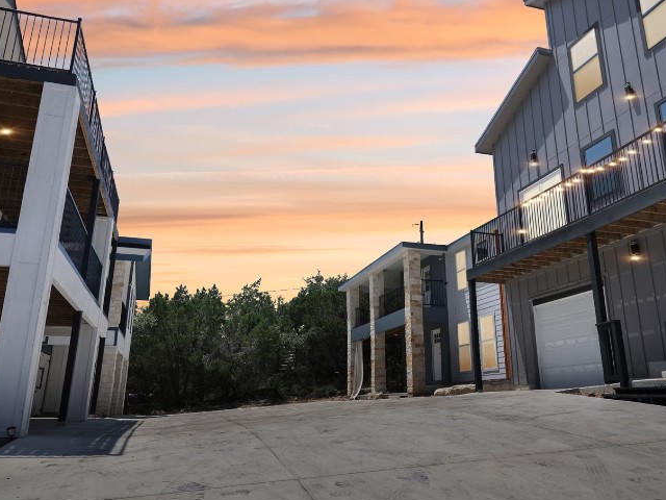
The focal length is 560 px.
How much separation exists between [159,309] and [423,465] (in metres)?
29.9

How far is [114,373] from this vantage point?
20.9 m

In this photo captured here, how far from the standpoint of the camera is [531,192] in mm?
16493

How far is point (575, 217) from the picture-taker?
14249 millimetres

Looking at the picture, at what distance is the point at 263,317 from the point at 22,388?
101 feet

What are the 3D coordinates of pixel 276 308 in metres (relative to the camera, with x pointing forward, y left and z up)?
(47.23, 4.67, -4.88)

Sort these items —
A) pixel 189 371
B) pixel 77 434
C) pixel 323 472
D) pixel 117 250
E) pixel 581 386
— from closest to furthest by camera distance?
pixel 323 472
pixel 77 434
pixel 581 386
pixel 117 250
pixel 189 371

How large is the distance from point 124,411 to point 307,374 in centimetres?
1128

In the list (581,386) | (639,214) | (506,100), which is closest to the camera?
(639,214)

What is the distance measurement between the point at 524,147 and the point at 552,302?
511 cm

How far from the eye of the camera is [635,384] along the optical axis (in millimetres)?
10664

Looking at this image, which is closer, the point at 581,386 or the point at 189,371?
the point at 581,386

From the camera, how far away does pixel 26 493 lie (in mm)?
5080

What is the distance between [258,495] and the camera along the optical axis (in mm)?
4726

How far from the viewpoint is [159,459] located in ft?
20.7

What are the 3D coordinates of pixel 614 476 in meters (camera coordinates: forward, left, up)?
(4.96, -2.53, -2.02)

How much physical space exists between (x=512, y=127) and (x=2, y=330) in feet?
50.1

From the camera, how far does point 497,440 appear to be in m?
6.56

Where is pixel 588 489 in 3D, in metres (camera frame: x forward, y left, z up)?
(4.66, -2.15, -1.99)

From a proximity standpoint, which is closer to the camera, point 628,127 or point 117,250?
point 628,127

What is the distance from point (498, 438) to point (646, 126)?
9.46 meters

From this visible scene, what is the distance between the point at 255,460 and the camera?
19.6 feet

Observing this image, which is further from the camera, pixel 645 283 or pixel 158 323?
pixel 158 323
